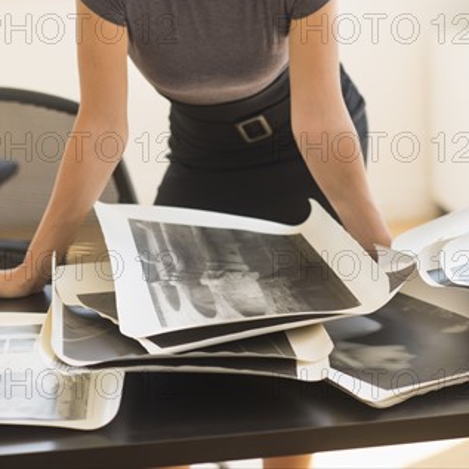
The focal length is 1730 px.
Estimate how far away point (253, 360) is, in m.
1.82
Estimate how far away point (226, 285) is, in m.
1.96
